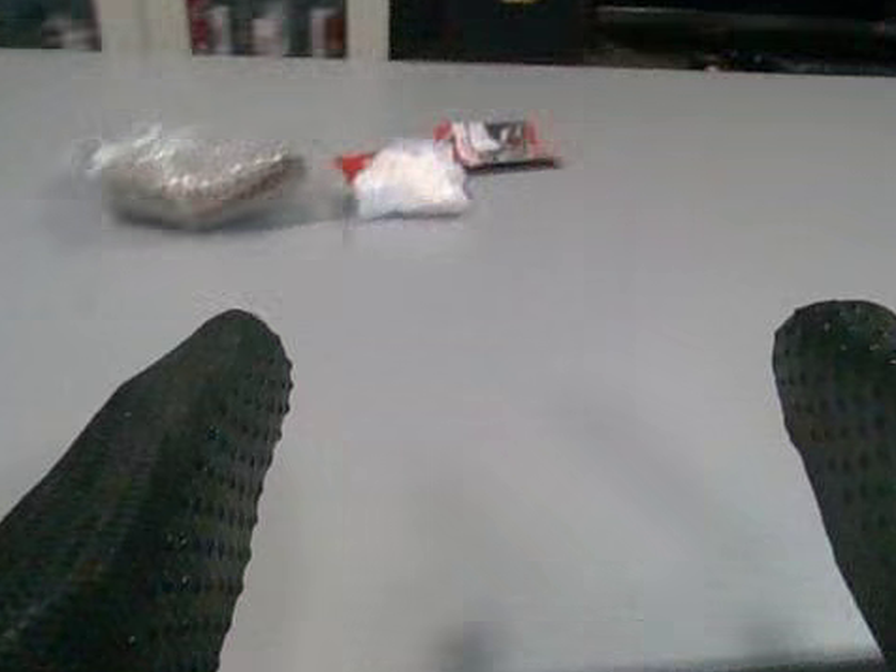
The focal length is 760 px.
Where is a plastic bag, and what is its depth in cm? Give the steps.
Pixel: (164, 176)
Endpoints: (87, 161), (282, 195)
Size in pixels = √((282 − 87)² + (195 − 161)²) = 198 px
True size ≈ 9.8 cm
Depth = focal length × true size ÷ size in pixels = 760 × 9.8 ÷ 198 = 37.6 cm
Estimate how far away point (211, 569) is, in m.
0.07
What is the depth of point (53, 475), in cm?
6.7
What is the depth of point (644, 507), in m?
0.25
